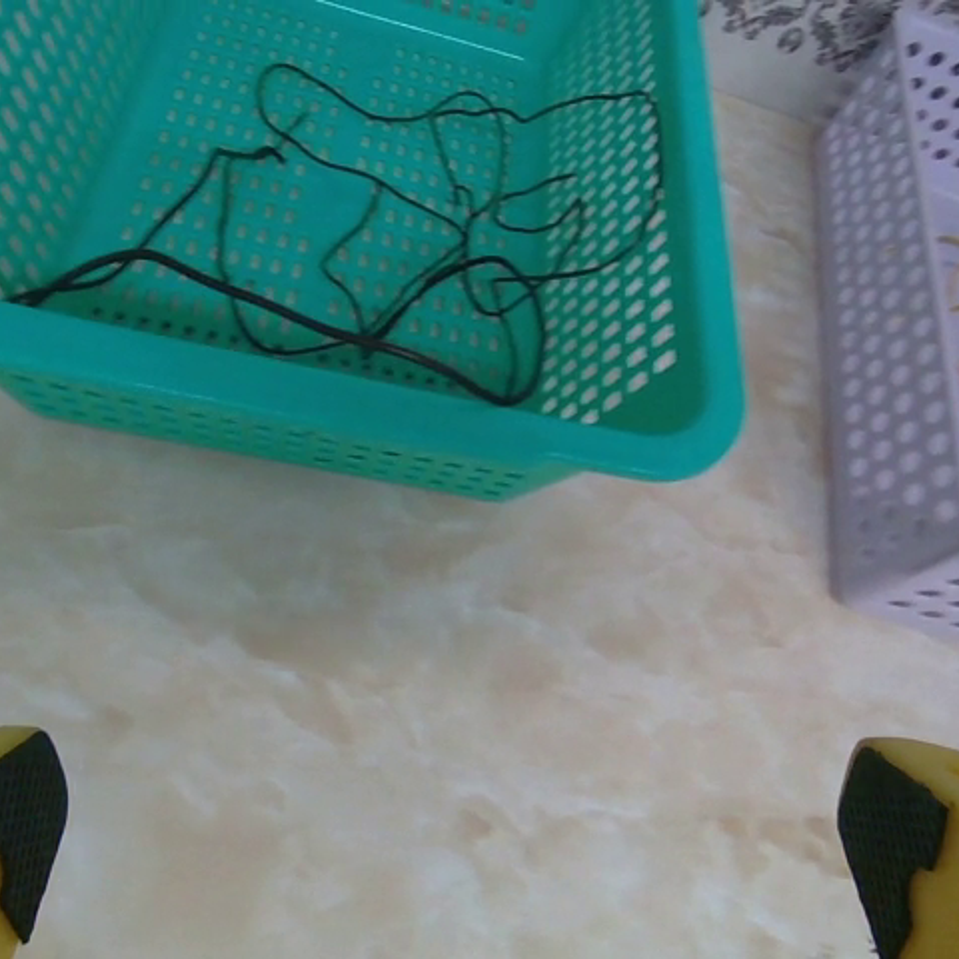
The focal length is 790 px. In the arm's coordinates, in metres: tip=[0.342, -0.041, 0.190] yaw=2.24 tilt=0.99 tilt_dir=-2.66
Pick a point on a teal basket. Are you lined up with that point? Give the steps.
Teal basket: at (6, 144)
Where the gripper would land if it went straight down: (292, 862)
Offset right in the picture ≈ -0.125 m
Offset up in the picture ≈ 0.214 m
Picture right, in the arm's axes = (cos(yaw), sin(yaw)) = (cos(2.24), sin(2.24)) = (-0.620, 0.784)
Picture up, in the arm's axes = (-sin(yaw), cos(yaw)) = (-0.784, -0.620)
Move = offset right * picture right + offset up * picture up = -0.125 * (-0.620, 0.784) + 0.214 * (-0.784, -0.620) = (-0.090, -0.231) m
Goal = tip + move = (0.342, -0.041) + (-0.090, -0.231) = (0.252, -0.272) m
Length of the move = sqrt((-0.090)^2 + (-0.231)^2) = 0.248 m
Lined up (within 0.02 m)? 0.248 >= 0.02, so no
